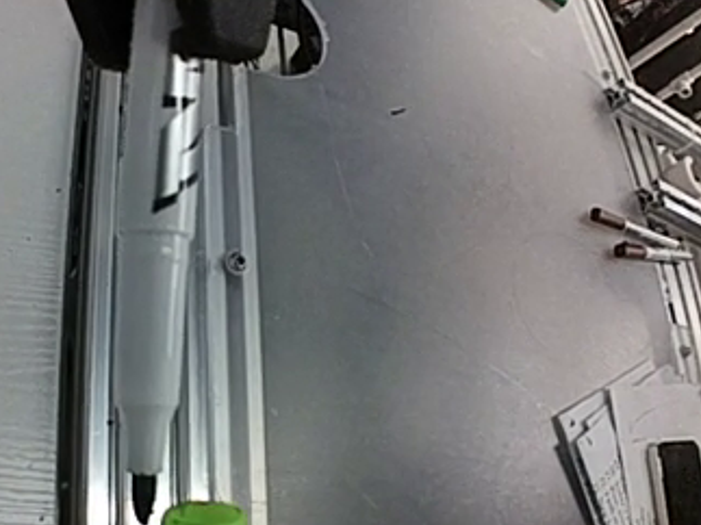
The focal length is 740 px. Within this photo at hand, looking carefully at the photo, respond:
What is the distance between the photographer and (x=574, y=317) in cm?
53.9

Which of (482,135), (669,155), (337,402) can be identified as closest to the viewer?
(337,402)

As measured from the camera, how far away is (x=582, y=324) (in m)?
0.542

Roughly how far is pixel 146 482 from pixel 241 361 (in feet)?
0.899

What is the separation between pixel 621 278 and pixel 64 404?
467mm

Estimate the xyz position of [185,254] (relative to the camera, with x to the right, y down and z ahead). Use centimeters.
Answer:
(-2.0, -0.1, 8.8)

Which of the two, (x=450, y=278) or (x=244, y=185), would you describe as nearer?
(x=244, y=185)

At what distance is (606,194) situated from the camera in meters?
0.644

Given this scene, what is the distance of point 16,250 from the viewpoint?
0.324 m

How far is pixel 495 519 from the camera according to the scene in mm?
419

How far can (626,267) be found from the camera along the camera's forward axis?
24.20 inches

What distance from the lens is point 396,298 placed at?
43.8cm

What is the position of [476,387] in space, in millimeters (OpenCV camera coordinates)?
(79, 76, 450)

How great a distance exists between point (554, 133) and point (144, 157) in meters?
0.587

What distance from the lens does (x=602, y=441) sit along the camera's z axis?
1.614 feet

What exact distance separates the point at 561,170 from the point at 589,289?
0.353 feet

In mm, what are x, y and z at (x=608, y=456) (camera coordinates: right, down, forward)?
(186, 133, 493)

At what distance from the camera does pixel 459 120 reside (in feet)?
1.801

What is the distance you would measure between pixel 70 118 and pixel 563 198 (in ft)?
1.291

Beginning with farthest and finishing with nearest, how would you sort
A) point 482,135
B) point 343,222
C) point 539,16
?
1. point 539,16
2. point 482,135
3. point 343,222

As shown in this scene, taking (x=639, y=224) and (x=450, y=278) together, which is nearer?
(x=450, y=278)

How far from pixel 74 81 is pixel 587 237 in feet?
1.357

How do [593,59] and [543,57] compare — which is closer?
[543,57]
